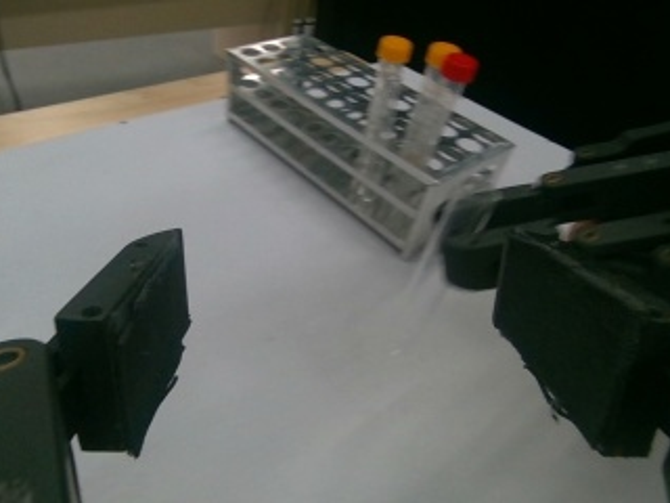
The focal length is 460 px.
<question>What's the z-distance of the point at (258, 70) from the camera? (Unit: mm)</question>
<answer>approx. 389 millimetres</answer>
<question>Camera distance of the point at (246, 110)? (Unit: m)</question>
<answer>approx. 0.430 metres</answer>
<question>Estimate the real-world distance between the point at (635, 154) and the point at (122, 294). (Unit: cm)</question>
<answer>approx. 20.1 centimetres</answer>
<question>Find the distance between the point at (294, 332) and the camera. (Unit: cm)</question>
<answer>approx. 28.3 centimetres</answer>
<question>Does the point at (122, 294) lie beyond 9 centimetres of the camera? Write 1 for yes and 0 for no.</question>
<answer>0</answer>
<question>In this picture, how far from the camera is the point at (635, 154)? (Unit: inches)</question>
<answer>approx. 7.6 inches</answer>
